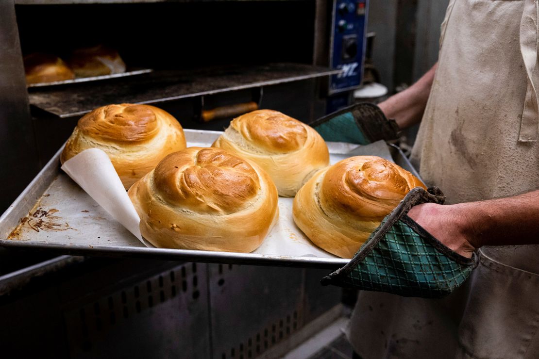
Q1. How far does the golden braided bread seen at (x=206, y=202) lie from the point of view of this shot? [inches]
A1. 38.4 inches

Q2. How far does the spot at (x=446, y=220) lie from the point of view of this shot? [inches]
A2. 36.3 inches

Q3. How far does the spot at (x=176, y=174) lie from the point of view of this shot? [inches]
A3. 39.2 inches

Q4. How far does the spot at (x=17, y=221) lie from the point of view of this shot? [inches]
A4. 39.2 inches

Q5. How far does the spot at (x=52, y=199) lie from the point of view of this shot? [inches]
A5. 42.7 inches

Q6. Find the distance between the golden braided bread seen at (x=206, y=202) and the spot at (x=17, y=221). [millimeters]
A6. 280 millimeters

